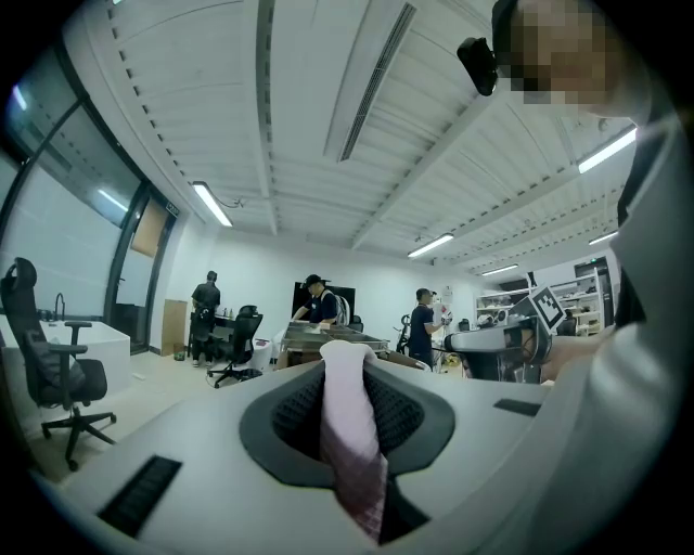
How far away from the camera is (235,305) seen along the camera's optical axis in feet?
10.227

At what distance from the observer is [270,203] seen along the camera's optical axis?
7.832ft

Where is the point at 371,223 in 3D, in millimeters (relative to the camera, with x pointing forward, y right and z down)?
(3025, 522, -965)

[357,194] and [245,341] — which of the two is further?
[357,194]

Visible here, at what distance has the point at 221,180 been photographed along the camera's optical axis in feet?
6.645

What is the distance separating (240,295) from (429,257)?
534.1 cm

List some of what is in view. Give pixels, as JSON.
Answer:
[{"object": "cloth", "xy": [350, 434]}]

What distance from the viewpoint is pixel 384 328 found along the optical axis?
4.014 meters

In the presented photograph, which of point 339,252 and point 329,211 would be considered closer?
point 329,211

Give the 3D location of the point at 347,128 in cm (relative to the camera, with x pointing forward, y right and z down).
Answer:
(110.5, 3.0, -122.5)

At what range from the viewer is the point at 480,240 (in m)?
3.358

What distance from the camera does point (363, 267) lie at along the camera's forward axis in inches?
164.02

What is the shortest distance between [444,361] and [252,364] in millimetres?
4360

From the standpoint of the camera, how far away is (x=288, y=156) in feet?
5.649

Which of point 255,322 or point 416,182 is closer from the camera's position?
point 416,182

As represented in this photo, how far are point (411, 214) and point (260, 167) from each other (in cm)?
252.4

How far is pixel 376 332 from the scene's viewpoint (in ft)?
12.966

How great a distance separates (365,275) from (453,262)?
10.407 feet
